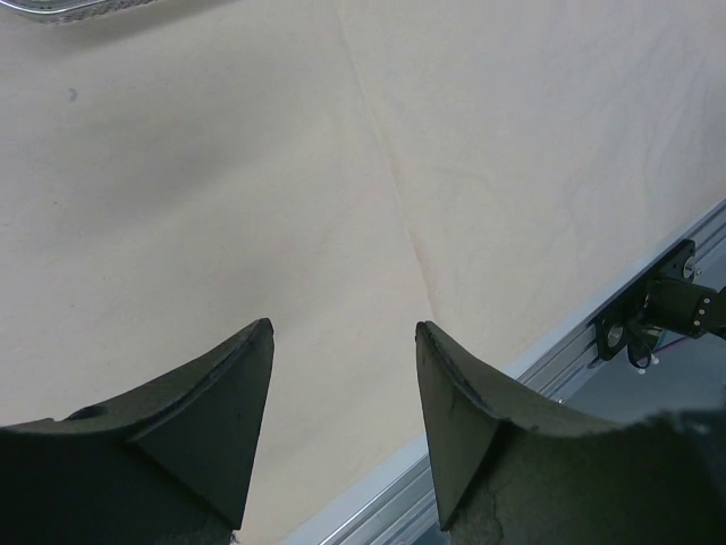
Does the spot at [405, 48] lie beyond 26 in of the camera? Return JSON.

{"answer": false}

Does the spot at [526, 409] lie beyond 6 in of the camera? Return JSON.

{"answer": false}

Does the spot at [530, 352] lie beyond 30 in of the camera? Return JSON.

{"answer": false}

Does the spot at [449, 404] lie beyond 8 in of the camera? Return JSON.

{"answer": false}

